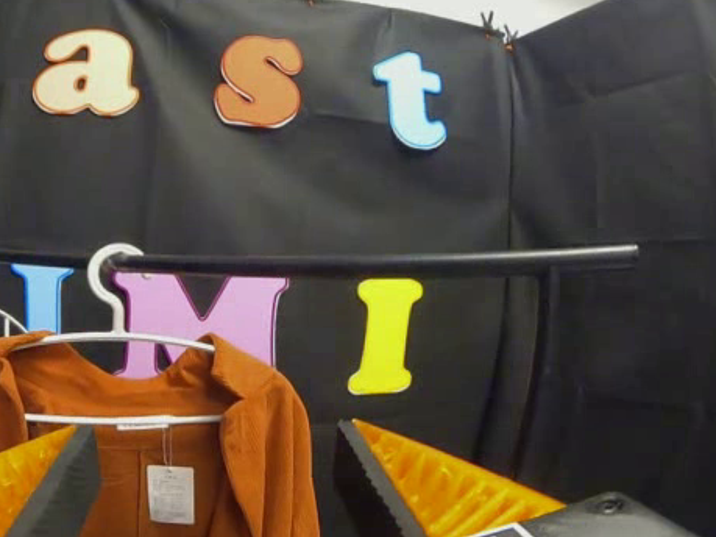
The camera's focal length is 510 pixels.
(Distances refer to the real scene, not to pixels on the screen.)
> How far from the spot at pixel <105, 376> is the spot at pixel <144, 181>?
22.3 inches.
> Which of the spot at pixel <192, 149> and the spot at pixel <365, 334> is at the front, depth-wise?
The spot at pixel <192, 149>.
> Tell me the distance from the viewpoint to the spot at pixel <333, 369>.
41.5 inches.
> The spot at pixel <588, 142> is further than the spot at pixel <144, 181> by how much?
9.8 inches.
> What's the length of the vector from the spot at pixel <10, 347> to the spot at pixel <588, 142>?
49.8 inches.
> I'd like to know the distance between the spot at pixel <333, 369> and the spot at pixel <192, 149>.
23.6 inches.
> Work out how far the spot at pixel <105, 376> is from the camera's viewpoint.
18.1 inches.
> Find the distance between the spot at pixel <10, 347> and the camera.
14.0 inches.
